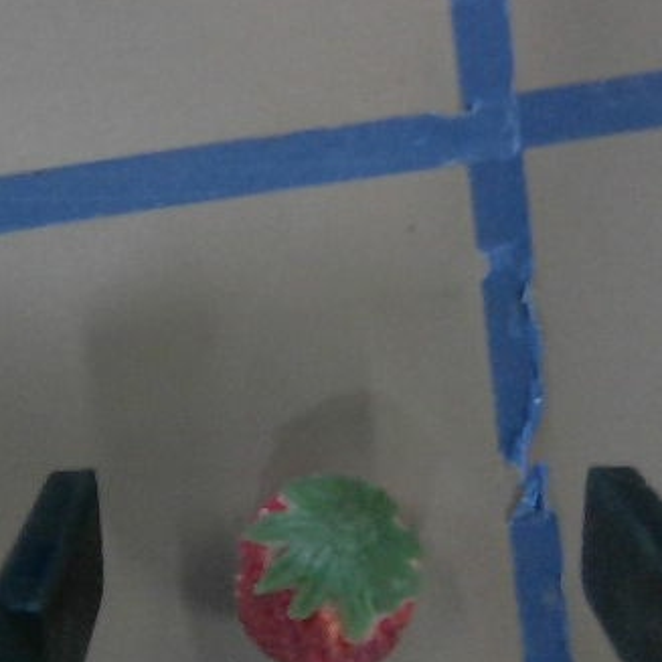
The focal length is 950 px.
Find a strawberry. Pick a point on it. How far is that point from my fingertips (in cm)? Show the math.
Where the fingertips would meet: pixel (341, 508), depth ≈ 15.9 cm
Strawberry: pixel (326, 586), depth ≈ 15.2 cm
Forward = object depth - fingertip depth = 15.2 - 15.9 = -0.7 cm
Right of the fingertips ≈ -0.3 cm
Down from the fingertips ≈ 1.1 cm
Total distance = √(forward² + right² + down²) = √((-0.7)² + (-0.3)² + 1.1²) = 1.3 cm
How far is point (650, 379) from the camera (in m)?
0.174
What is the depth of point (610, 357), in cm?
17.3
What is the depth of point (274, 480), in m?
0.176
